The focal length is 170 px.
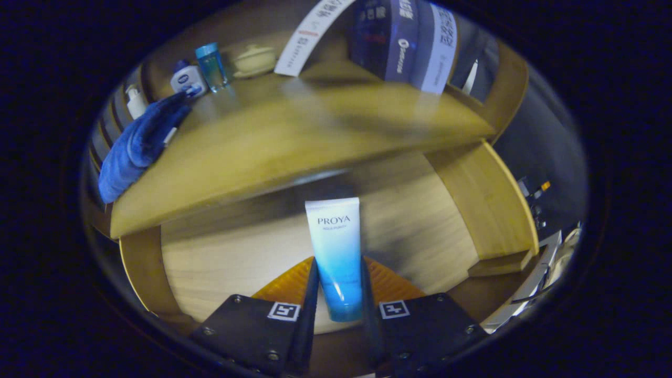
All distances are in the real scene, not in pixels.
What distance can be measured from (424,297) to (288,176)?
109 millimetres

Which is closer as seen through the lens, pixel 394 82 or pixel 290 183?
pixel 290 183

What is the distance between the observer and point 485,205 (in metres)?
0.152

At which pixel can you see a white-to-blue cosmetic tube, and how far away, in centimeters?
(336, 252), 12.6 centimeters

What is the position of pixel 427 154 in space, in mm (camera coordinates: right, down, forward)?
(133, -73, 234)

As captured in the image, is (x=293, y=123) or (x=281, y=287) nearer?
(x=281, y=287)

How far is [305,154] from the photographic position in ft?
0.328

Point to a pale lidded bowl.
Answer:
[254,60]

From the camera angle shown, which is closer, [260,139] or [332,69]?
[260,139]

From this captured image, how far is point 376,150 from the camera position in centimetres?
10.2

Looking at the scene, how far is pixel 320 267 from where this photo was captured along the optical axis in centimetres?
12.7

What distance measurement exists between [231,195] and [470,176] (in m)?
0.241

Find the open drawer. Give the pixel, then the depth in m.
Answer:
(221, 262), 0.168 m

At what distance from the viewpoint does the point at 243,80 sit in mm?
194

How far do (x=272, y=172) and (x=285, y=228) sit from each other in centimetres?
11.5

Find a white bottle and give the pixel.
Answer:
(186, 78)

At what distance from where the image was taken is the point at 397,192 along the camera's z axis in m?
0.212

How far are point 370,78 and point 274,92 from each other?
11.8cm

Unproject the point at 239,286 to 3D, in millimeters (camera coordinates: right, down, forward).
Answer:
(-126, 130, 157)

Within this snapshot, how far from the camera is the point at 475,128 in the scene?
0.120 metres

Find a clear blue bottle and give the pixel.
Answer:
(211,65)

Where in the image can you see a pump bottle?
(136, 101)

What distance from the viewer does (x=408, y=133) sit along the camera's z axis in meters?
0.110
